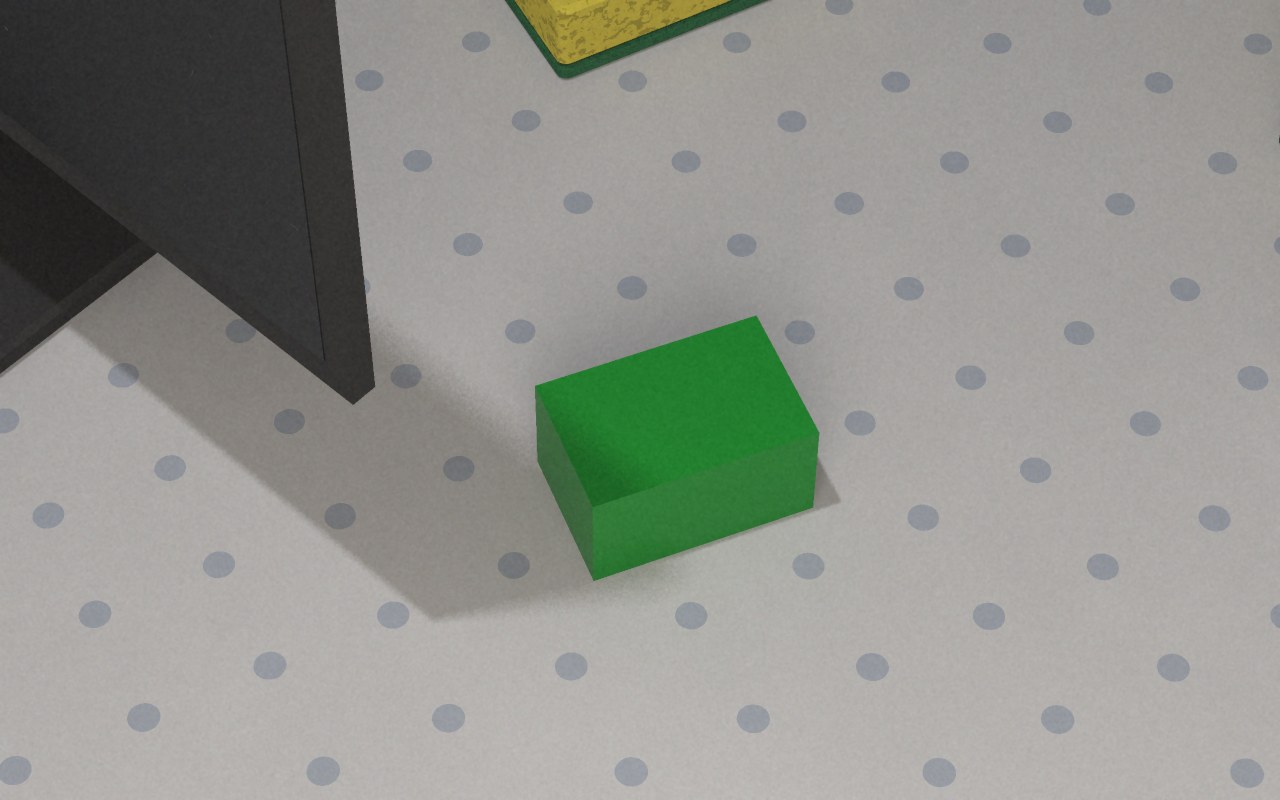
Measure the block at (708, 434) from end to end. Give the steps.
Real span ≈ 7.8 cm
Edge pixels: (550, 488), (803, 403)
Span in the image = √((803 - 550)² + (488 - 403)²) = 267 px
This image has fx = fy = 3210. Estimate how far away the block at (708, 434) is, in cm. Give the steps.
Distance = focal length × real span / span in the image = 3210 × 7.8 / 267 = 93.8 cm
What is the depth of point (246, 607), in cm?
91.7
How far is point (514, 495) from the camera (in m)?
0.94
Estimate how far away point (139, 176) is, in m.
0.83
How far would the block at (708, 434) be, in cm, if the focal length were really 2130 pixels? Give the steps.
Distance = focal length × real span / span in the image = 2130 × 7.8 / 267 = 62.2 cm
